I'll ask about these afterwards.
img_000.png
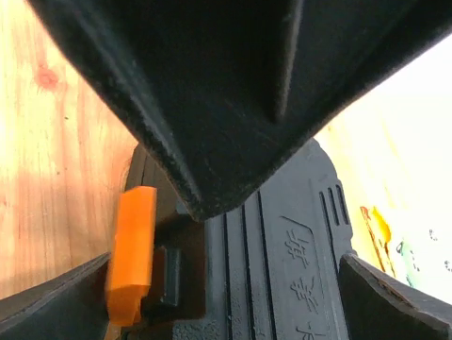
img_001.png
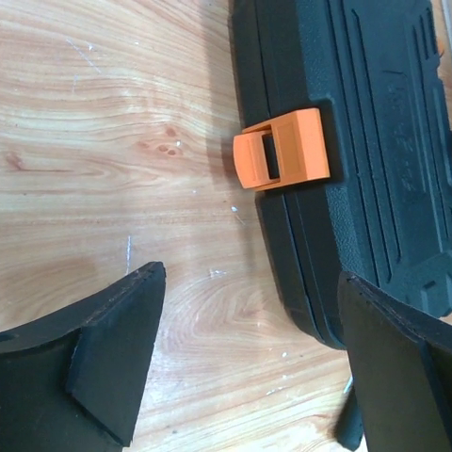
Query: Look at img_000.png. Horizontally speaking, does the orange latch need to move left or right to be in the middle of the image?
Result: right
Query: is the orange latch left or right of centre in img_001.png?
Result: right
